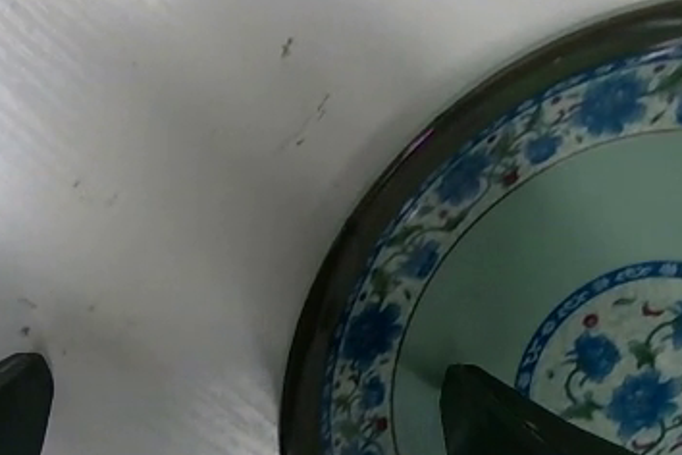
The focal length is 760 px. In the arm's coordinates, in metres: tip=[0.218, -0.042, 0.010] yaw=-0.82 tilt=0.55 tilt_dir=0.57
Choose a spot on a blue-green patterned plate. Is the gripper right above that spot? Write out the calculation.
Blue-green patterned plate: at (638, 226)
Spot straight below the gripper: (239, 364)
Offset right in the image ≈ 0.078 m
Offset up in the image ≈ 0.028 m
Image right, in the arm's axes = (cos(yaw), sin(yaw)) = (cos(-0.82), sin(-0.82)) = (0.682, -0.731)
Image up, in the arm's axes = (-sin(yaw), cos(yaw)) = (0.731, 0.682)
Move = offset right · image right + offset up · image up = 0.078 · (0.682, -0.731) + 0.028 · (0.731, 0.682) = (0.074, -0.038) m
Goal = tip + move = (0.218, -0.042) + (0.074, -0.038) = (0.292, -0.080) m
Length of the move = √(0.074² + (-0.038)²) = 0.083 m
Lined up (within 0.02 m)? 0.083 ≥ 0.02, so no
